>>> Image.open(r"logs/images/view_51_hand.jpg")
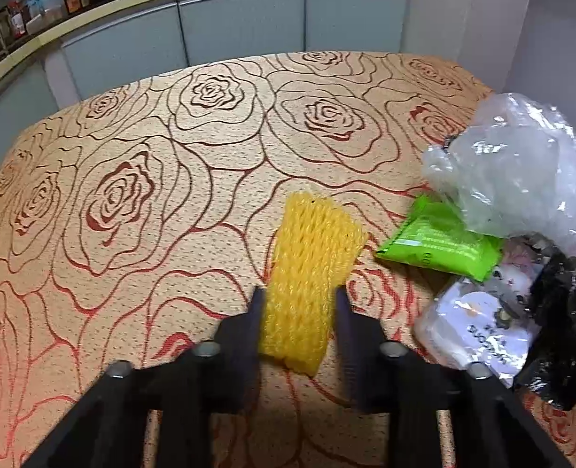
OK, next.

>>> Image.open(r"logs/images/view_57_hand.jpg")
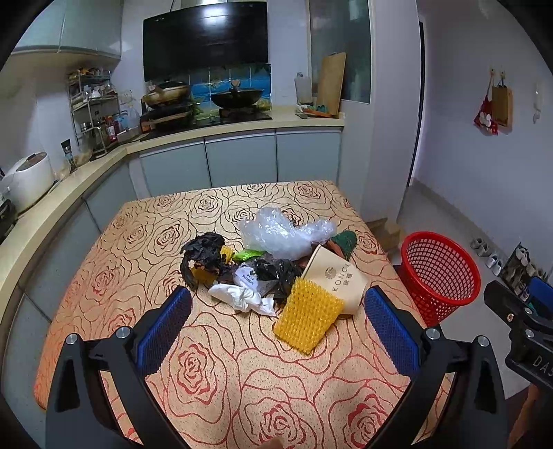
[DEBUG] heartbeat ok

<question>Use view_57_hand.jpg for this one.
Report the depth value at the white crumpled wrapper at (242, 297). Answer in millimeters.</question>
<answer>Around 254 millimetres.</answer>
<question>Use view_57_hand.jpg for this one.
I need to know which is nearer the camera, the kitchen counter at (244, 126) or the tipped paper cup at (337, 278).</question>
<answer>The tipped paper cup, it seems.</answer>
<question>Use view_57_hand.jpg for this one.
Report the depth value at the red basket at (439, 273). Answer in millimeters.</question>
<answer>Looks like 411 millimetres.</answer>
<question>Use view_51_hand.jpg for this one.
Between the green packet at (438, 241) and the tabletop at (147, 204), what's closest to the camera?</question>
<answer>It looks like the green packet is nearer.</answer>
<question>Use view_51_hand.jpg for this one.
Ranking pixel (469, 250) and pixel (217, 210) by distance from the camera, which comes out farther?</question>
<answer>I think pixel (217, 210).</answer>
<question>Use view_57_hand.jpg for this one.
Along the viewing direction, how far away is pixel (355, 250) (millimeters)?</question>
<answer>Somewhere near 364 millimetres.</answer>
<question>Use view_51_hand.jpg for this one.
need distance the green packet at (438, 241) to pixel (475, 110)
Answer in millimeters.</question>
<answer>Estimated: 222 millimetres.</answer>
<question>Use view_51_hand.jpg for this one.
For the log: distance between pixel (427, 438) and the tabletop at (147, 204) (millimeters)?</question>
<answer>I get 182 millimetres.</answer>
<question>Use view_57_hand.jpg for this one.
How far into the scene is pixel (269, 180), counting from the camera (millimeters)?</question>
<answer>I'd say 1154 millimetres.</answer>
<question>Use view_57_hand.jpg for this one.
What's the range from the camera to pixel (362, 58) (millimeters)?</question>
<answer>The depth is 689 millimetres.</answer>
